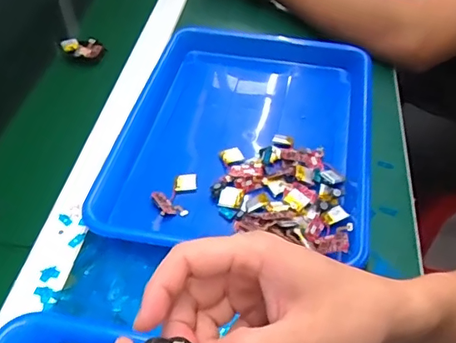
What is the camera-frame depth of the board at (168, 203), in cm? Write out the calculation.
Edges: (154, 191), (194, 191)
Actual size across the view ≈ 3.9 cm
Size in the image = 194 - 154 = 40 px
Focal length ≈ 480 px
Distance = focal length × actual size / size in the image = 480 × 3.9 / 40 = 46.8 cm
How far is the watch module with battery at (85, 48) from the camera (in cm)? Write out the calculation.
Edges: (60, 49), (105, 49)
Actual size across the view ≈ 6.0 cm
Size in the image = 105 - 60 = 45 px
Distance = focal length × actual size / size in the image = 480 × 6.0 / 45 = 64.0 cm
